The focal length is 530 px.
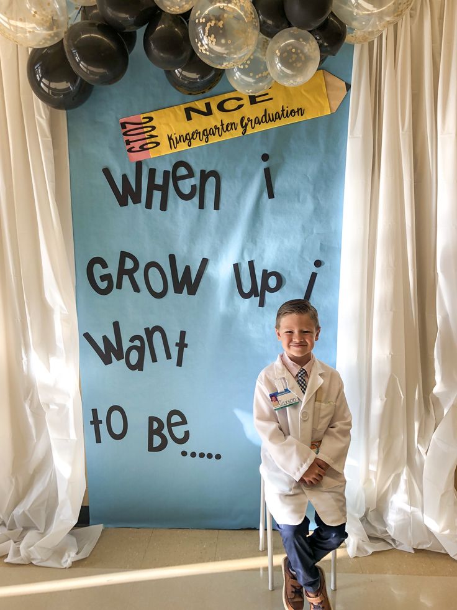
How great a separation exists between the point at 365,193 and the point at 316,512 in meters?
1.31

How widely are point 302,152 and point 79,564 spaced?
81.5 inches

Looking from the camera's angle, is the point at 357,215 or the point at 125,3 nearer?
the point at 125,3

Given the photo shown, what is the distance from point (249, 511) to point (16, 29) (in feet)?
7.32

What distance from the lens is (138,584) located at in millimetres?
2256

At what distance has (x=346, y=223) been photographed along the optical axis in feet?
7.58

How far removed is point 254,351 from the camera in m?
2.49

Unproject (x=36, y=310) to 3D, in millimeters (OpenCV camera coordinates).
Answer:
(-848, 25, 2367)

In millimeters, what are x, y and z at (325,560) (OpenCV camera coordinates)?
(437, 1148, 2406)

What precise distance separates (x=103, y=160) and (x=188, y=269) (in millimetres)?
608

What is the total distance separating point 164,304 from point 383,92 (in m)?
1.31

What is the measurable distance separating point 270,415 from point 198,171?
1.10m

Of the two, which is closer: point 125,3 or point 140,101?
point 125,3

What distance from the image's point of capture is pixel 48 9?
1.72 m

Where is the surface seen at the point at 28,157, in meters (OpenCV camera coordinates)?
(-0.86, -0.63, 2.29)

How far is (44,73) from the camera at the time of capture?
1932mm

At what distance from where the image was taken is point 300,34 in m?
1.77

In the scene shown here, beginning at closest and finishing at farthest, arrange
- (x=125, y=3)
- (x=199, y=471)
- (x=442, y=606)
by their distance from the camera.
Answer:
(x=125, y=3) < (x=442, y=606) < (x=199, y=471)

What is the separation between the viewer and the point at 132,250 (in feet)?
8.00

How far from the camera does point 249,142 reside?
2.33 meters

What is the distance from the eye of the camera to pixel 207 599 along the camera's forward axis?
85.0 inches

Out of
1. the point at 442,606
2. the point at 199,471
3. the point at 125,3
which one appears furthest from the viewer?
the point at 199,471
